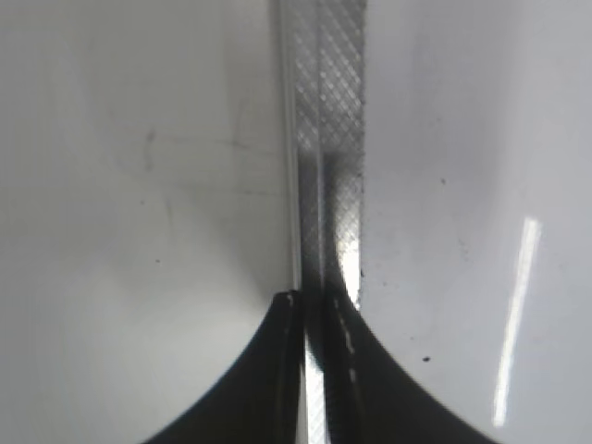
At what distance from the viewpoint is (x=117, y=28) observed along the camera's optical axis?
93 millimetres

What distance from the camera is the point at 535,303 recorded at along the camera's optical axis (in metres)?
0.129

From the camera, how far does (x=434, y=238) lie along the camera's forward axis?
116mm

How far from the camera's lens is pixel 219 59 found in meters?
0.096

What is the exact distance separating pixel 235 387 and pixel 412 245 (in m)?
0.059

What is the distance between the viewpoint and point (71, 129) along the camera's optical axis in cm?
9.8

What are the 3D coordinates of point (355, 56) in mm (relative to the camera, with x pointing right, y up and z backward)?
(13, 32, -97)

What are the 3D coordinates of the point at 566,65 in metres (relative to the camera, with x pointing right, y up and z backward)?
(0.063, 0.033, -0.107)

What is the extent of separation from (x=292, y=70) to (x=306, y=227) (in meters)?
0.036

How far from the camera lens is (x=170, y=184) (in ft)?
0.346

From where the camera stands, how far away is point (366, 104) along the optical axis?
101mm

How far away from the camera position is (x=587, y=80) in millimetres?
109

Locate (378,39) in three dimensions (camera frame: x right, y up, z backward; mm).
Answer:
(18, 36, -98)

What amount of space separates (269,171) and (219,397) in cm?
5.1

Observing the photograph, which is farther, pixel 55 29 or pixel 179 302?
pixel 179 302

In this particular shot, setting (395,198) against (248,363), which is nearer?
(248,363)

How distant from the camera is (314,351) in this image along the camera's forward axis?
0.348 ft

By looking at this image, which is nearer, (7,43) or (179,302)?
(7,43)

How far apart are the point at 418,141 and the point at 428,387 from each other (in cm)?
7.5

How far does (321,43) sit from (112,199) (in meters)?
0.058

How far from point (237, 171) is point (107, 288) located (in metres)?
0.044
